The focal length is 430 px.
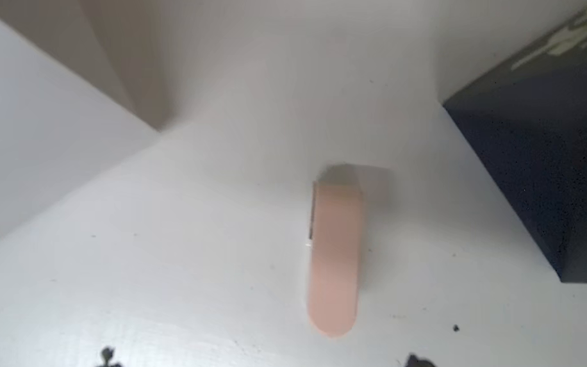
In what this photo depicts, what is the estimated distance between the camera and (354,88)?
0.793 ft

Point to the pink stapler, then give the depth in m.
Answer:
(336, 255), 0.228 m

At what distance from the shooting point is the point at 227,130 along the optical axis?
0.794ft

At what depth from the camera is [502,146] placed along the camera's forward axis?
0.208m

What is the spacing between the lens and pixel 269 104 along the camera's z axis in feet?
0.794

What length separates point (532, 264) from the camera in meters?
0.237

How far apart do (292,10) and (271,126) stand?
6.5 cm

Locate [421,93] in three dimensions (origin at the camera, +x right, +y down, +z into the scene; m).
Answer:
(0.069, -0.047, 0.241)

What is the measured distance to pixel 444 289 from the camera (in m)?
0.237

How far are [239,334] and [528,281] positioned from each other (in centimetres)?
15.1

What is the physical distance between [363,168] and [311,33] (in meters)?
0.077

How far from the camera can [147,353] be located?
0.238 metres

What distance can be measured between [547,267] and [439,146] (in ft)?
0.252

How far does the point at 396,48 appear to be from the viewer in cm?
24.2

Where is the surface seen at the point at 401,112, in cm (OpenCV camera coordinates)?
(5.8, -3.7, 24.0)
